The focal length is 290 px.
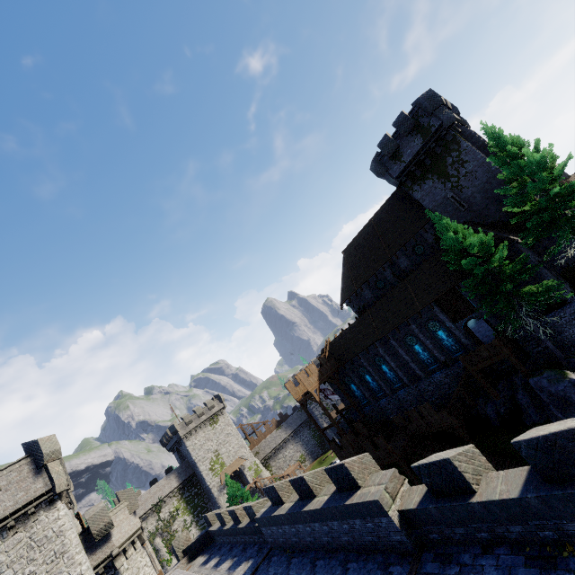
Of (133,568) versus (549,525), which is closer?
(549,525)

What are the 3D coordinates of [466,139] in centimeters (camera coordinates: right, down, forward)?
(1585, -1307, 2542)

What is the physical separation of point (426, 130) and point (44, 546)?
137 feet

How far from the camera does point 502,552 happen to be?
22.0 ft

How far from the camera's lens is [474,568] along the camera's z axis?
684 centimetres

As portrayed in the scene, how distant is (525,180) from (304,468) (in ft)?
189

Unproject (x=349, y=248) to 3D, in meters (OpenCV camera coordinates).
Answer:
(8.26, -5.17, 38.03)

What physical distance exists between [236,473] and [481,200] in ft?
192

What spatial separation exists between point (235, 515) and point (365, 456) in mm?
13217

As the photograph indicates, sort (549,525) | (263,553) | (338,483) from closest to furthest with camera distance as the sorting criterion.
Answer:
1. (549,525)
2. (338,483)
3. (263,553)

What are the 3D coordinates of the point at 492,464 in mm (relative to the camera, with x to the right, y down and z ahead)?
(16312, 14027, 22844)

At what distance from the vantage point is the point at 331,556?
36.2 ft

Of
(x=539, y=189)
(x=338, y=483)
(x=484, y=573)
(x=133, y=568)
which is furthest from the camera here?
(x=133, y=568)

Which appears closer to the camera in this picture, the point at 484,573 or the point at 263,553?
the point at 484,573

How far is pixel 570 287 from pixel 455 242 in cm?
976

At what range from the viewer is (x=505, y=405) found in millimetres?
23734

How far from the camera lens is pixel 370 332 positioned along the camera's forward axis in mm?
33031

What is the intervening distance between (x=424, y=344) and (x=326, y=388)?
12141mm

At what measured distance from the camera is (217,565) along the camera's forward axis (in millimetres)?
18328

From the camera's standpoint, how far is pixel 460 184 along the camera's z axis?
25.8m

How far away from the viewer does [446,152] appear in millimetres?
25750

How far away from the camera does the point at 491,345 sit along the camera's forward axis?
872 inches

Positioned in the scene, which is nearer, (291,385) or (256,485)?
(291,385)
